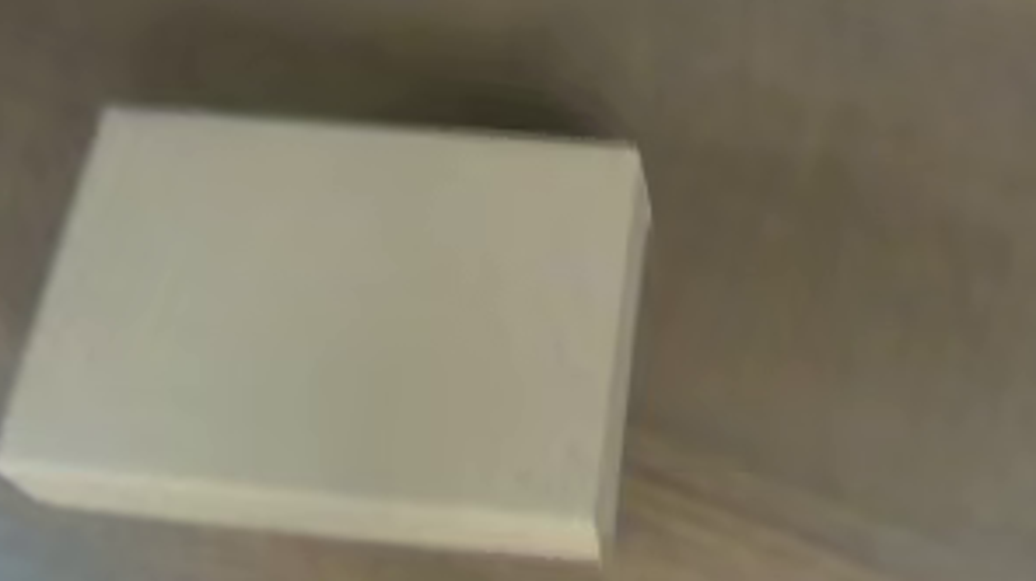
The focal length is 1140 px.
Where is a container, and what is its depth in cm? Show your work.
Pixel: (334, 327)
Edges: (41, 298), (633, 355)
Size in pixels = √((633 - 41)² + (355 - 298)²) = 595 px
Real size ≈ 19.8 cm
Depth = focal length × real size / size in pixels = 1140 × 19.8 / 595 = 37.9 cm
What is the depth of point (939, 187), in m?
0.50
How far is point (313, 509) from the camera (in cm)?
35.3
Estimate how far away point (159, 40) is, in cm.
52.5
